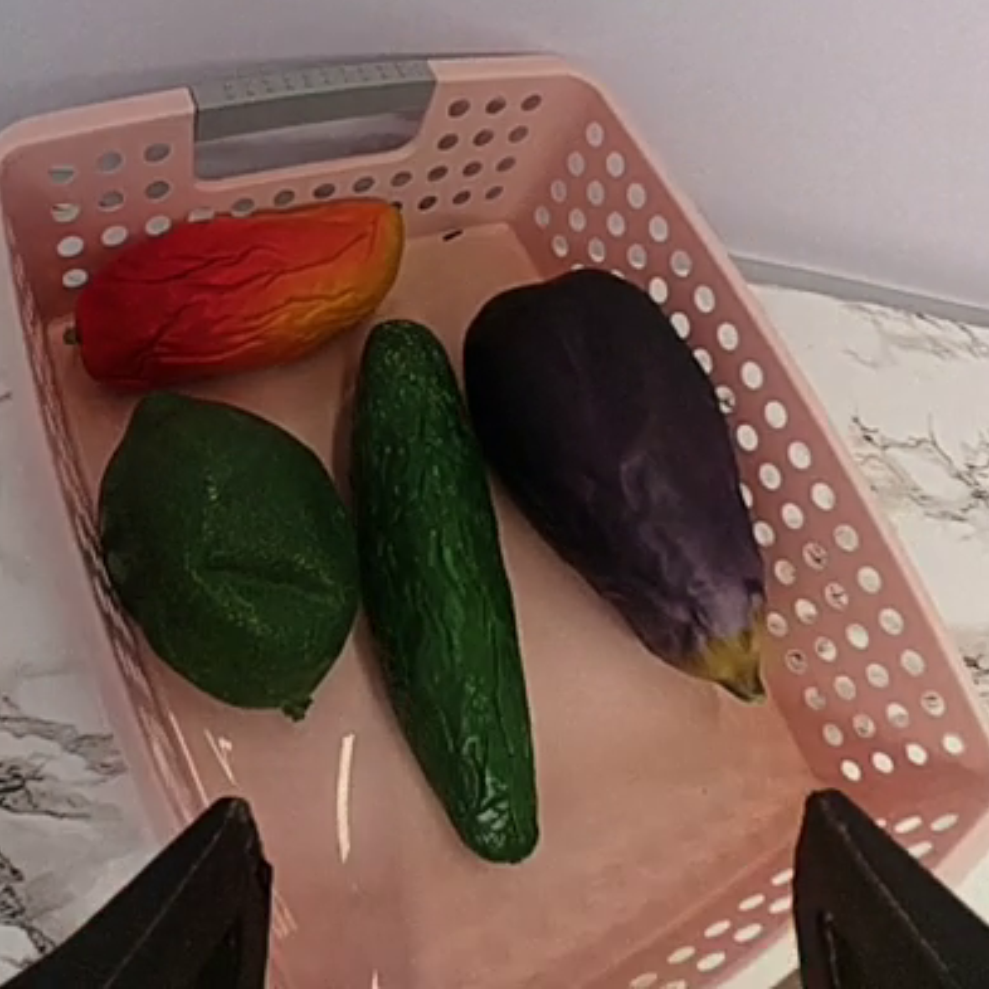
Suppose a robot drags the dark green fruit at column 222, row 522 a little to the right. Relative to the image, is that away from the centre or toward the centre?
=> Toward the centre
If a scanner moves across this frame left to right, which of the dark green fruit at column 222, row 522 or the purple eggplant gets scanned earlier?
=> The dark green fruit
